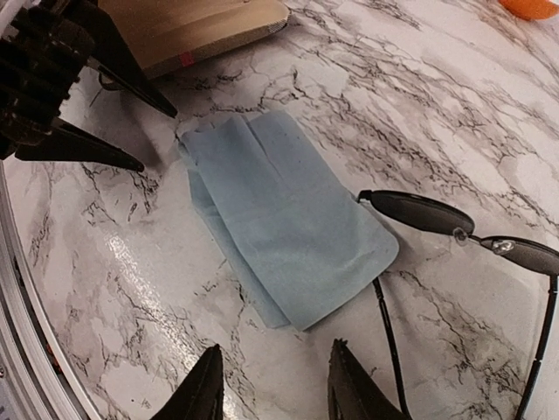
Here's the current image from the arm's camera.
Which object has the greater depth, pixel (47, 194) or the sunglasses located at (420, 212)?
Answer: Of pixel (47, 194) and the sunglasses located at (420, 212), the more remote from the camera is pixel (47, 194).
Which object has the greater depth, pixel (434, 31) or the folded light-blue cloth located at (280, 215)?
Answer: Of pixel (434, 31) and the folded light-blue cloth located at (280, 215), the more remote from the camera is pixel (434, 31).
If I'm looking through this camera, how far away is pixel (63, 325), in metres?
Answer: Seen from the camera, pixel (63, 325) lies at a depth of 0.158m.
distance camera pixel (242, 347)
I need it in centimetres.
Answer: Seen from the camera, pixel (242, 347) lies at a depth of 15.0cm.
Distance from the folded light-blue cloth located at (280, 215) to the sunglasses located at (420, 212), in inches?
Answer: A straight line from the sunglasses located at (420, 212) to the folded light-blue cloth located at (280, 215) would be 3.0in long.
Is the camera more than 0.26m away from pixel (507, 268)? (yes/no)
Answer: No
